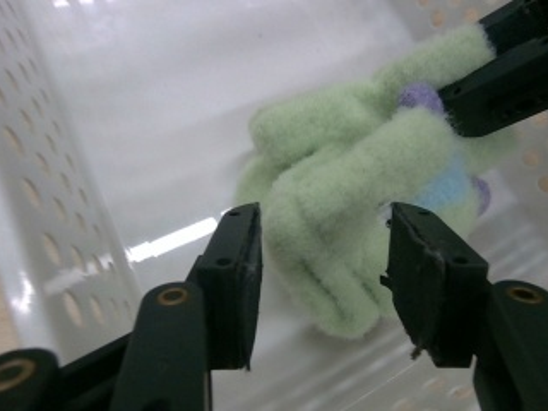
<question>Need to know the nearer one: the point at (536, 36) or the point at (221, 358).</question>
<answer>The point at (221, 358).</answer>
<question>Out of the point at (369, 151) and the point at (185, 110), which one is the farther away?</question>
<answer>The point at (185, 110).</answer>
<question>At what distance from the camera does the point at (314, 355) appear?</question>
<answer>~6.2 inches.</answer>
<question>The point at (283, 178) is how far from the point at (221, 358)?</question>
<answer>~2.7 inches.</answer>
<question>How far does the point at (283, 178) lie from the point of view of this shot?</question>
<answer>~5.1 inches.</answer>
<question>Need depth of the point at (339, 91) from the camera.</question>
<answer>~5.6 inches.</answer>
